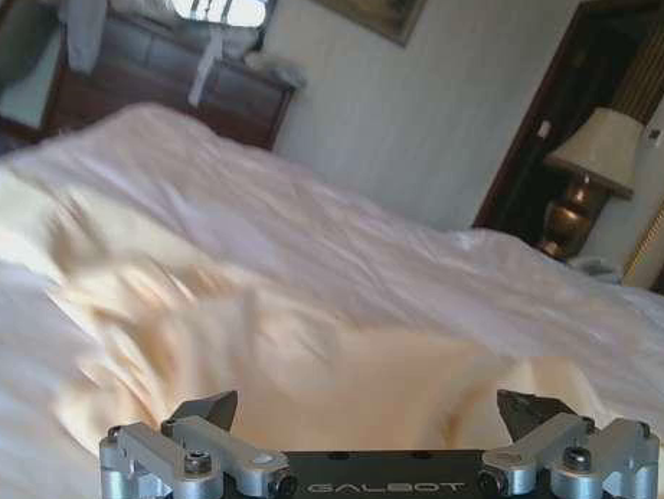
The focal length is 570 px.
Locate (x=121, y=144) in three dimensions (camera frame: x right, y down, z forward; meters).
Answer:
(-0.346, -0.172, 0.944)

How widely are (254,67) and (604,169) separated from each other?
1865 mm

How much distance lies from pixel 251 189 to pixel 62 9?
7.518 ft

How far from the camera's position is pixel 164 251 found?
1.515 feet

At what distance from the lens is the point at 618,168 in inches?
101.00

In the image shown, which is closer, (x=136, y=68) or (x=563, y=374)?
(x=563, y=374)

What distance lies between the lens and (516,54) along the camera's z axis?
3807 millimetres

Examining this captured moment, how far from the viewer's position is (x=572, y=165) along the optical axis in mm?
2607

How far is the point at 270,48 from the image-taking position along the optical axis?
3517mm

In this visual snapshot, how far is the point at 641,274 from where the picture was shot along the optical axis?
2.481 meters

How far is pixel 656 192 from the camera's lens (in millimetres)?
2581

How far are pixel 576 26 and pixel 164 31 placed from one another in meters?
2.577

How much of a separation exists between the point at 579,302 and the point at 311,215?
651 mm

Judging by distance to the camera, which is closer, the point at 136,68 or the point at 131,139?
the point at 131,139

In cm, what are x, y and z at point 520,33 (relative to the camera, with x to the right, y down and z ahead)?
(124.7, -142.0, 376.7)

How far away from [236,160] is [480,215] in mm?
2887

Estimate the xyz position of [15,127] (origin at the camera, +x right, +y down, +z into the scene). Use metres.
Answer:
(-1.843, -0.707, 3.331)

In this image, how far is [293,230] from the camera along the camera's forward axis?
0.847 m

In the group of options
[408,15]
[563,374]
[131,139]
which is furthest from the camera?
[408,15]

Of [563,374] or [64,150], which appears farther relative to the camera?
[64,150]

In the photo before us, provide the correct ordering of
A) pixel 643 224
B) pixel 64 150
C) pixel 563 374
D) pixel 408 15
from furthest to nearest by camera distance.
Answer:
1. pixel 408 15
2. pixel 643 224
3. pixel 64 150
4. pixel 563 374

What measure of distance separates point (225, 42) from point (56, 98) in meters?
0.911

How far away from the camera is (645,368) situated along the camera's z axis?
0.978m
